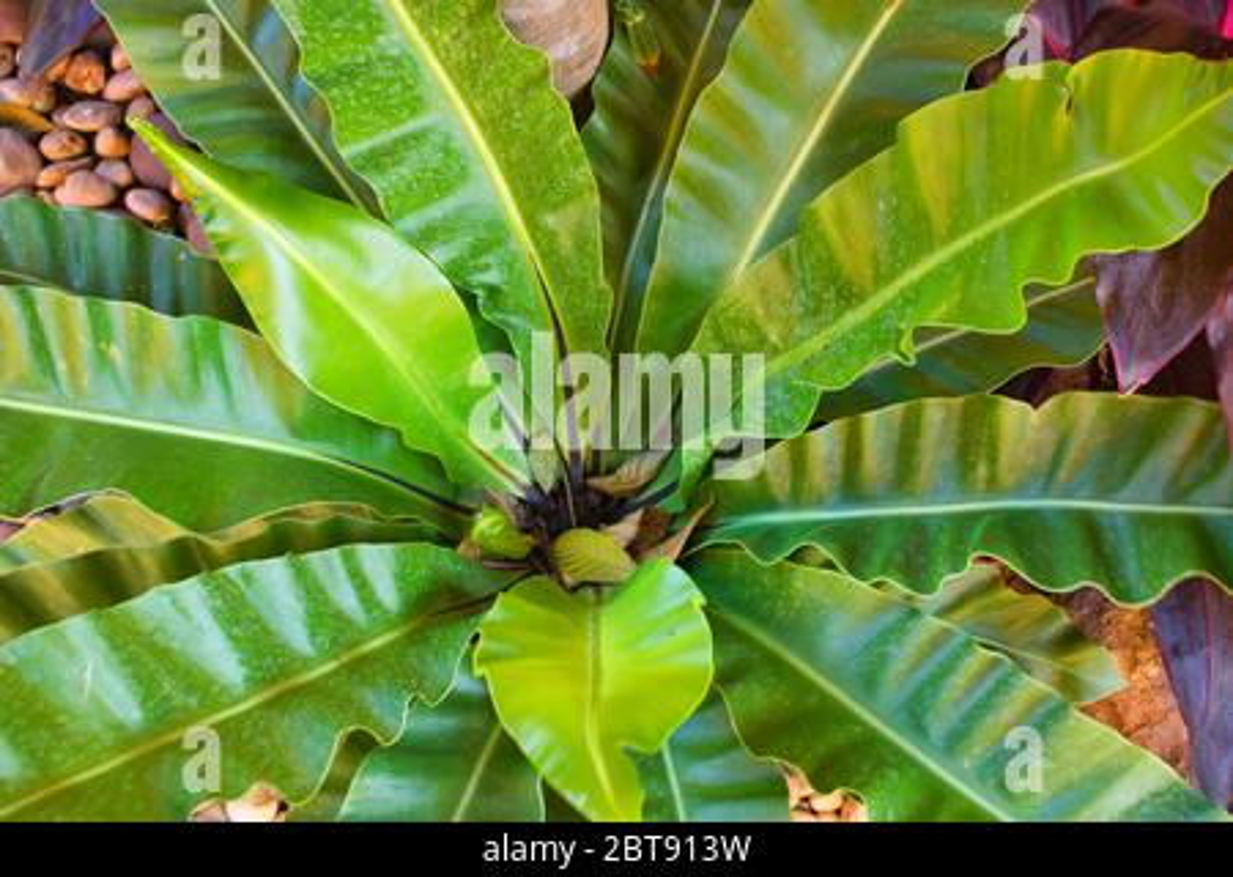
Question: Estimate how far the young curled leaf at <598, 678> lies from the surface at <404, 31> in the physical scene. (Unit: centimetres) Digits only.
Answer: 37.5

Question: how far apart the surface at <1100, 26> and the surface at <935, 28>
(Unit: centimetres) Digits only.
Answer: 10.0

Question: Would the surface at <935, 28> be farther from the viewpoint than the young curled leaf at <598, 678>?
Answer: yes

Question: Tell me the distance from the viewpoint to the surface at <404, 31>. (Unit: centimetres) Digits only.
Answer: 110.3

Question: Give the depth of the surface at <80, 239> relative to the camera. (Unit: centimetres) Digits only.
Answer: 124.0

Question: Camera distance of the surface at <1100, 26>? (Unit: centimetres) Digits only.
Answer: 119.6

